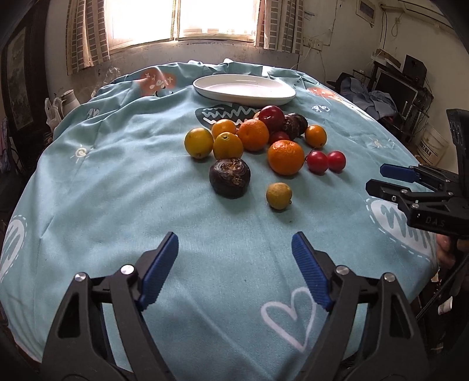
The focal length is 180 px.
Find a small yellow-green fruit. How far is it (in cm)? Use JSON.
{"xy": [278, 195], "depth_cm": 17.0}
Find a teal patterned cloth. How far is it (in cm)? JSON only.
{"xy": [117, 176], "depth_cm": 19.2}
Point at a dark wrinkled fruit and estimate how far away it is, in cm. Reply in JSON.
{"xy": [229, 177], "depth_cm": 17.8}
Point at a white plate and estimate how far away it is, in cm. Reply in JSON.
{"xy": [245, 88], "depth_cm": 44.7}
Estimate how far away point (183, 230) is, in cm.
15.4
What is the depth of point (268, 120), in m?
0.24
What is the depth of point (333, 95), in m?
0.51
